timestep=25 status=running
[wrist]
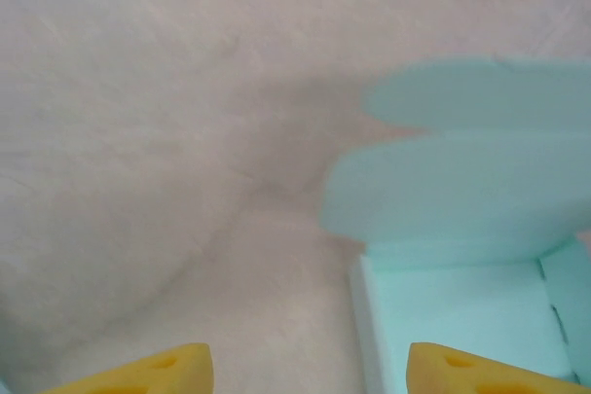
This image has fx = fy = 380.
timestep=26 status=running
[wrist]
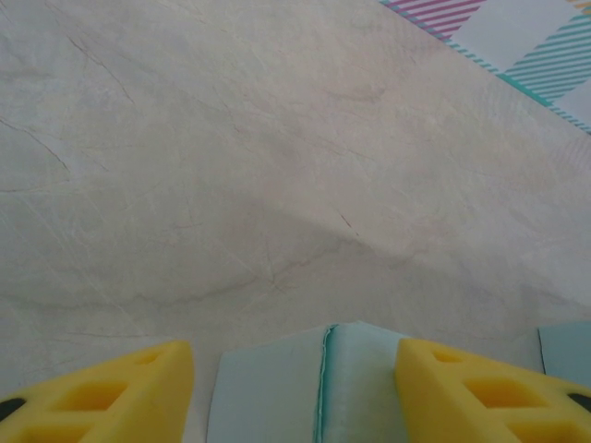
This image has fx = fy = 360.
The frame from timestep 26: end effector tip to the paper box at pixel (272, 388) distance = 2.9 cm
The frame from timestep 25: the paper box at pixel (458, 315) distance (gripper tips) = 19.9 cm
